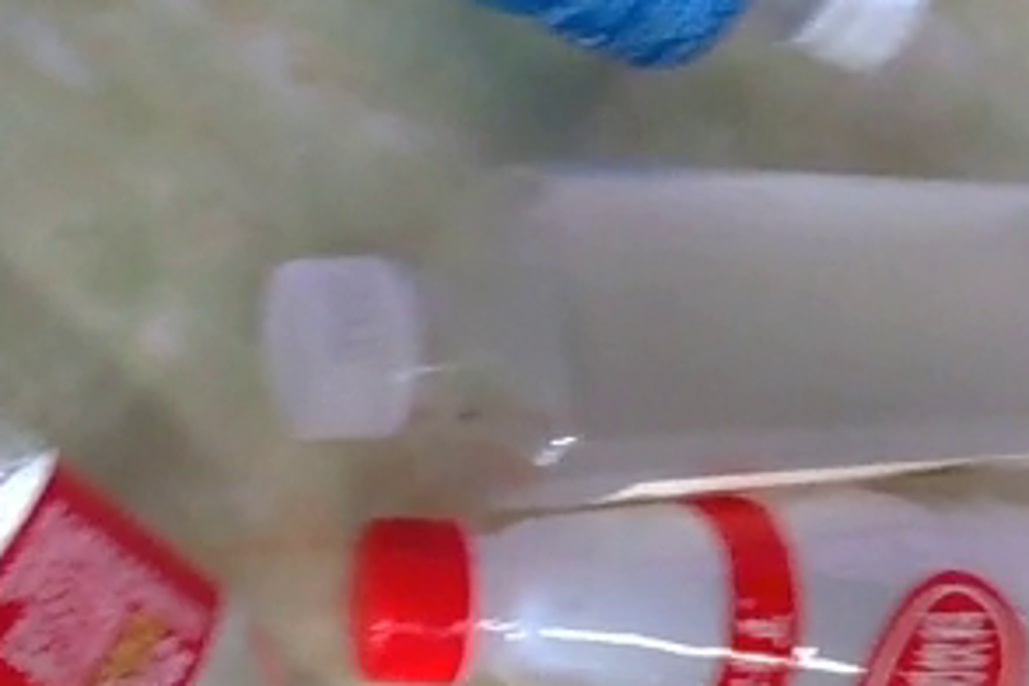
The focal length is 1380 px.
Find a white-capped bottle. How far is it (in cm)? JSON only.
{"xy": [628, 334], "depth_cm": 22.9}
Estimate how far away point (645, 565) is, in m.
0.246
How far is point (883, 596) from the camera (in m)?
0.252
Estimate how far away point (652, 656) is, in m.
0.243
